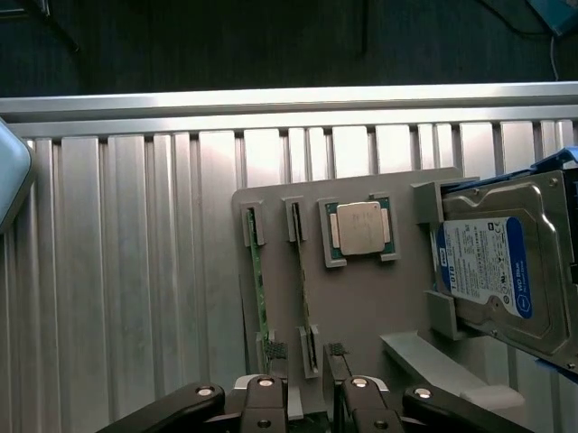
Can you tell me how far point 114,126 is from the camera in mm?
312

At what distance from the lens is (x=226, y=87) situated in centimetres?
117.7

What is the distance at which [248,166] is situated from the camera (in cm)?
31.7

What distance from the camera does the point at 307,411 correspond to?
0.300 meters

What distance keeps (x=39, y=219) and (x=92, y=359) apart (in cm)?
13.0

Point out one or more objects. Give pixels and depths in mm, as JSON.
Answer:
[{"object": "ram", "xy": [256, 288], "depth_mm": 278}, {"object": "holder", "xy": [361, 306], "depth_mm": 309}, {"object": "hard drive", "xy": [493, 262], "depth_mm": 225}]

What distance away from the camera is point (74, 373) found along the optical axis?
0.990 feet

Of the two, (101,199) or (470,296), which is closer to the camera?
(470,296)

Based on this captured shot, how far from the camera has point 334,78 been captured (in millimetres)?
1202

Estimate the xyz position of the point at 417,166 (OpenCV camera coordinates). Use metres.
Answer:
(0.120, -0.050, 0.328)

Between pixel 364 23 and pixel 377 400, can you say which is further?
pixel 364 23

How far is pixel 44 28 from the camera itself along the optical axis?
1.158 m

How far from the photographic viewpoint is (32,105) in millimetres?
309

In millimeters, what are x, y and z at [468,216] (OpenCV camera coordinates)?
(126, -3, 247)

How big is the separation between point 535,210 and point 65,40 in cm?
136.9

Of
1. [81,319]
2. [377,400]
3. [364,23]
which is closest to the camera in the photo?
[377,400]

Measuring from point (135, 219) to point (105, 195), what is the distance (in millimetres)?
35

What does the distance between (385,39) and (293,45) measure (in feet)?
1.048
